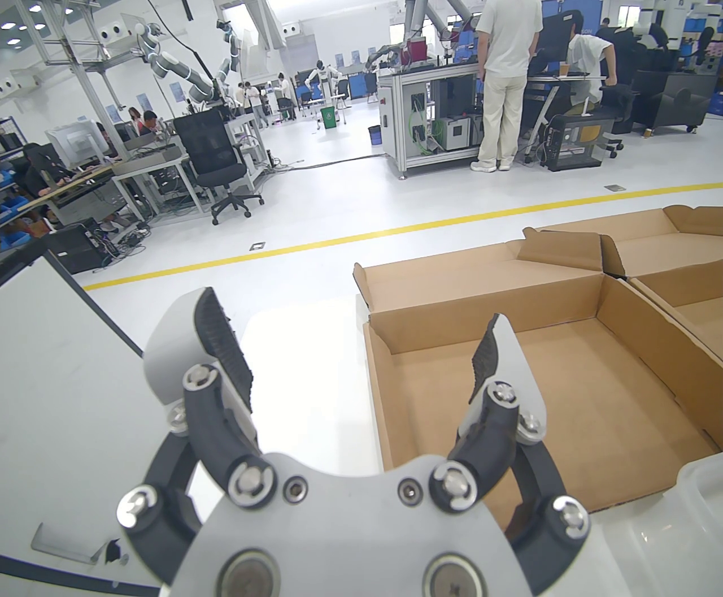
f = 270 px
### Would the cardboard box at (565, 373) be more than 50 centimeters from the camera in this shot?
nope

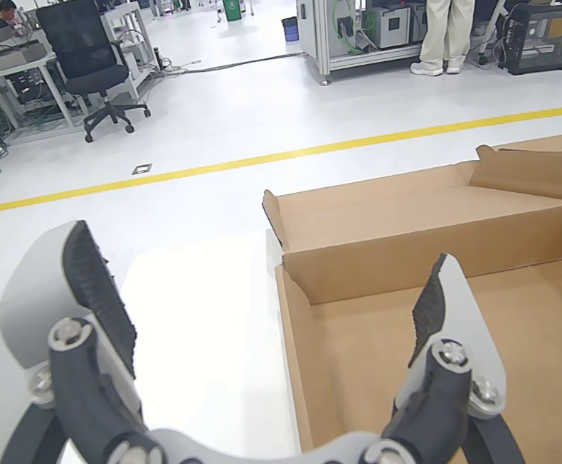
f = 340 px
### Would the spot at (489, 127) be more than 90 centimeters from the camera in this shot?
yep

